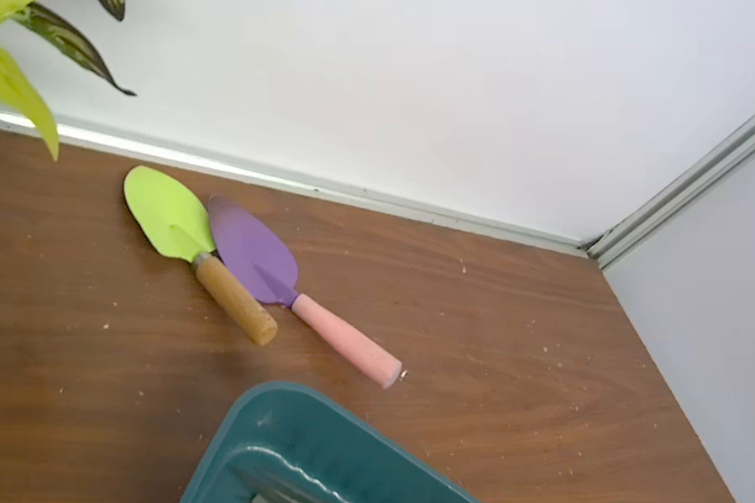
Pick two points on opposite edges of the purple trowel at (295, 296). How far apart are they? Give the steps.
True span ≈ 20.7 cm
Edge pixels: (208, 207), (384, 387)
Span in pixels = sqrt((384 - 208)^2 + (387 - 207)^2) = 252 px
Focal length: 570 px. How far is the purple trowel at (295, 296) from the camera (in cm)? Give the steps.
Depth = focal length * true span / span in pixels = 570 * 20.7 / 252 = 46.8 cm
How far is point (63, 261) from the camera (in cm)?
41.4
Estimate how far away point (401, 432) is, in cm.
47.4
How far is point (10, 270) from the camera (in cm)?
39.1
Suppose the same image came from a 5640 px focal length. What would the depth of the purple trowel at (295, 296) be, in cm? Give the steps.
Depth = focal length * true span / span in pixels = 5640 * 20.7 / 252 = 463.3 cm
